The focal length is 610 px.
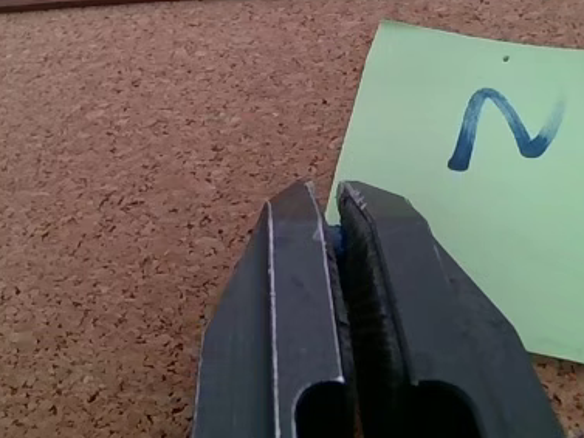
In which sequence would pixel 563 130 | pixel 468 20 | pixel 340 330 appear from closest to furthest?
pixel 340 330 → pixel 563 130 → pixel 468 20

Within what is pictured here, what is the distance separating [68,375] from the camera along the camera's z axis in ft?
0.343

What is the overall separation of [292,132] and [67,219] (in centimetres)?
5.1

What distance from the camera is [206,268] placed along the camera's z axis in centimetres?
11.3

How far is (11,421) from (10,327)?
0.059ft

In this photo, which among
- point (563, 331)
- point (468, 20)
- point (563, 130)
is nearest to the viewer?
point (563, 331)

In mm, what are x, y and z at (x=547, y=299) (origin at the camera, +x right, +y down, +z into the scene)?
(41, 13, 102)

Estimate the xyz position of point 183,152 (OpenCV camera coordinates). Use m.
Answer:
(-0.024, -0.015, 0.131)

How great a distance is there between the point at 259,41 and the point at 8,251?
78 mm

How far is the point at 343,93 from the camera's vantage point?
0.136m

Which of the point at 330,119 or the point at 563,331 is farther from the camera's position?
the point at 330,119

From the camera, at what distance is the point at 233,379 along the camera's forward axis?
6.2 cm

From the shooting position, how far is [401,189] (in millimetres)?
118

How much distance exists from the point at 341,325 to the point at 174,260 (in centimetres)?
5.5

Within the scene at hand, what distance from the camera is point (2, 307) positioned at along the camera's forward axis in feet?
0.374

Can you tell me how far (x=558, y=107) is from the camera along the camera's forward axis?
12.5 centimetres

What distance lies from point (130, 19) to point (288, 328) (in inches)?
5.10

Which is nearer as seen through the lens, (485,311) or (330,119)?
(485,311)

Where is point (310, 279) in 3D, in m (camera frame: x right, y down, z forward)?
(0.002, 0.007, 0.073)

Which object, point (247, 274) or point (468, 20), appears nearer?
point (247, 274)

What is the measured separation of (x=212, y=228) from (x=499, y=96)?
0.215ft

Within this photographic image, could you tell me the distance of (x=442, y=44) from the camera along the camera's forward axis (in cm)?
14.2

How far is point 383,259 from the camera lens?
7.7 centimetres
